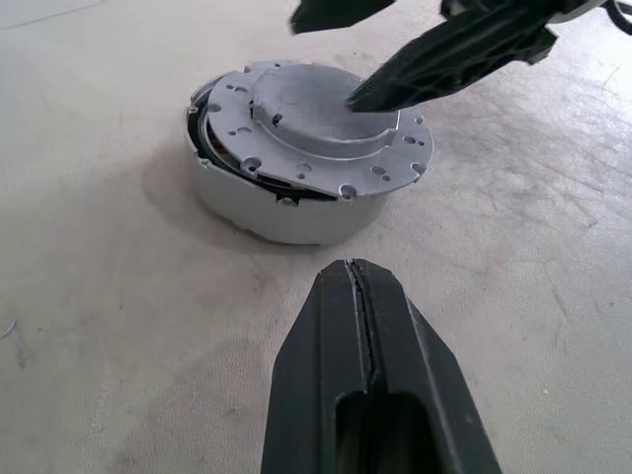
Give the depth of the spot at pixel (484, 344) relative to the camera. I'd estimate 4.9 in.
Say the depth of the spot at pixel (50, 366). Roughly 4.0 in.
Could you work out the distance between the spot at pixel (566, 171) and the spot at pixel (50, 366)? Looks like 9.3 in.
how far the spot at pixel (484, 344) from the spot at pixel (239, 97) About 4.9 in, straight-line.
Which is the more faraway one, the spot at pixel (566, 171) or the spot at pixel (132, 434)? That's the spot at pixel (566, 171).
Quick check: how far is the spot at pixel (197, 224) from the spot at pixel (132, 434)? approx 2.9 in
